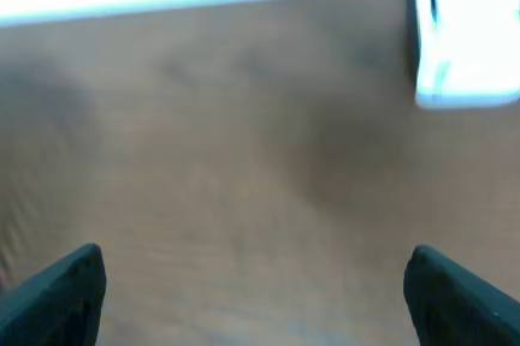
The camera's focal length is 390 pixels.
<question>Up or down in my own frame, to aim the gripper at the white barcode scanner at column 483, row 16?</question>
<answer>up</answer>
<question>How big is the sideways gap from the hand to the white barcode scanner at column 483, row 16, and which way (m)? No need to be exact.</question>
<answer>right: 0.17 m</answer>
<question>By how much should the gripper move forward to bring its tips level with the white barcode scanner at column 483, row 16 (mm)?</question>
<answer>about 228 mm</answer>
